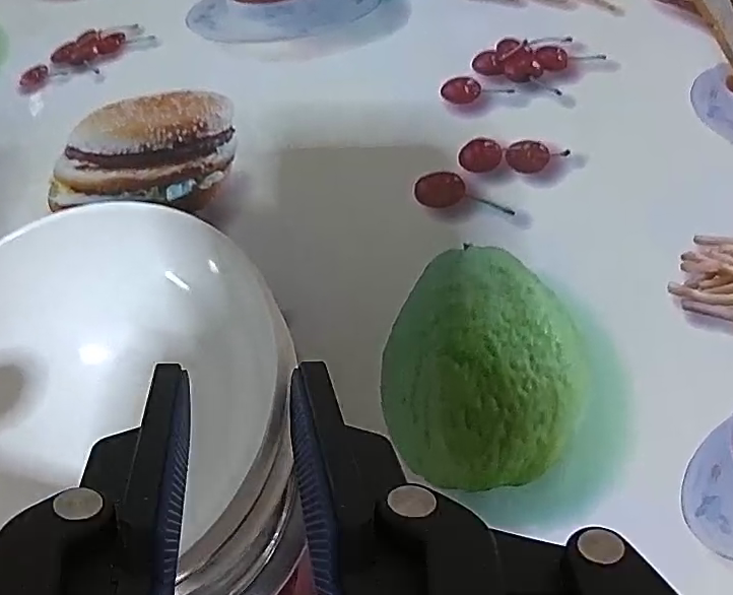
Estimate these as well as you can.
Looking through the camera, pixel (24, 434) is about 16.1cm away.
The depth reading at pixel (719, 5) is 49.8cm.
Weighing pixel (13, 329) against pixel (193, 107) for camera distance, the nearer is pixel (13, 329).
